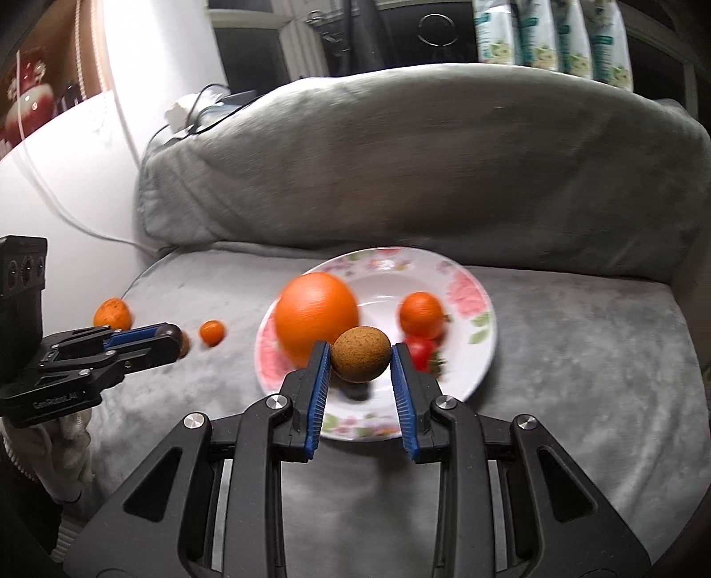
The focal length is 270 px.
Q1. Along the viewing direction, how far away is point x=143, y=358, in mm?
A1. 123 millimeters

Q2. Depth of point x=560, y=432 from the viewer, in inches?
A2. 4.7 inches

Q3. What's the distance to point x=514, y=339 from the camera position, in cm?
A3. 18.6 centimeters

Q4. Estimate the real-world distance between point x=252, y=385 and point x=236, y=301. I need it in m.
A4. 0.124 meters

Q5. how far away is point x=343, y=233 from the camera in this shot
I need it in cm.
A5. 29.0 centimeters

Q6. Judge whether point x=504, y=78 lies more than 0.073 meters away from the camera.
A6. yes

